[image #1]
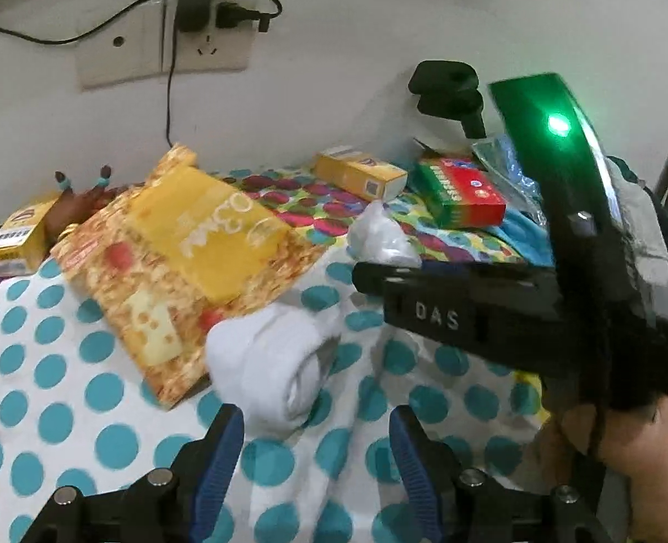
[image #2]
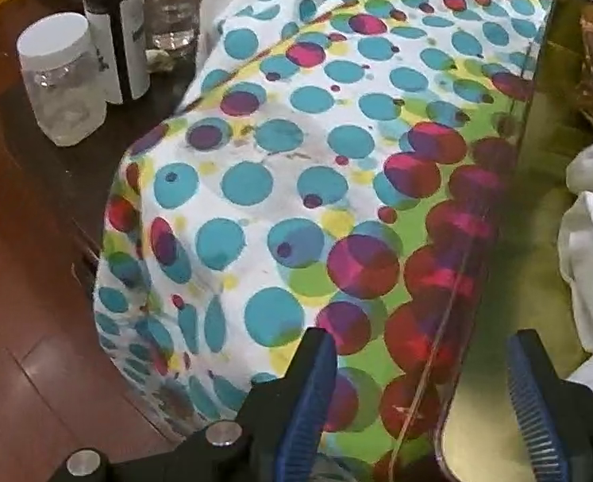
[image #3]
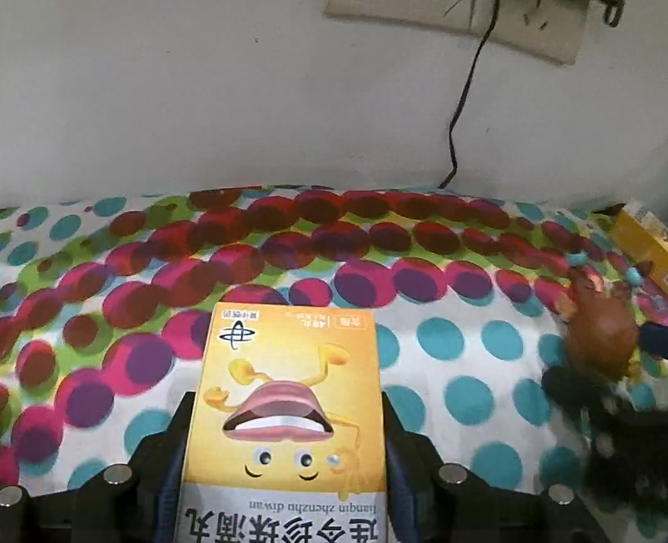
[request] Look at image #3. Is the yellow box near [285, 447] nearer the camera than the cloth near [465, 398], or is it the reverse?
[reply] The yellow box.
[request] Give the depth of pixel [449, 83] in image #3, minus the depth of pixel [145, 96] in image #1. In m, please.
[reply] -0.043 m.
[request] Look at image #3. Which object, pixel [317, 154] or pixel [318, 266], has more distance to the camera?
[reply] Pixel [317, 154].
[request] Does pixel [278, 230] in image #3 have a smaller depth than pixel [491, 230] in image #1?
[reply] Yes.
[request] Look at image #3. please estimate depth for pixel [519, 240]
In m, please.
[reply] 0.240 m.
